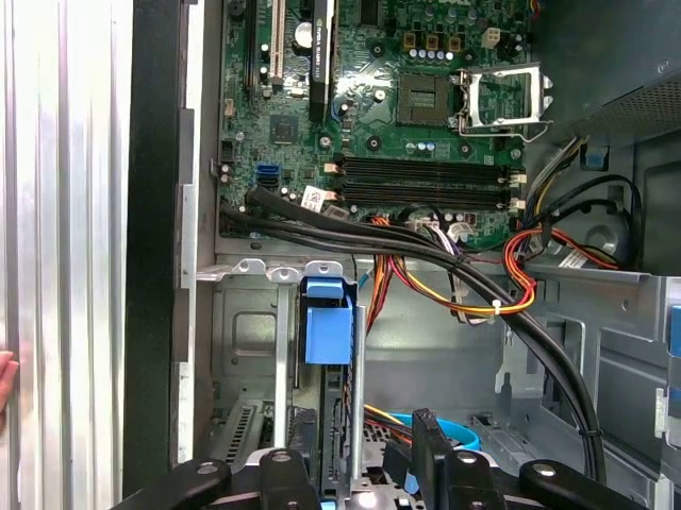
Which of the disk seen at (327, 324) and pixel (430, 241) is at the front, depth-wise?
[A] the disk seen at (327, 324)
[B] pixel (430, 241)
A
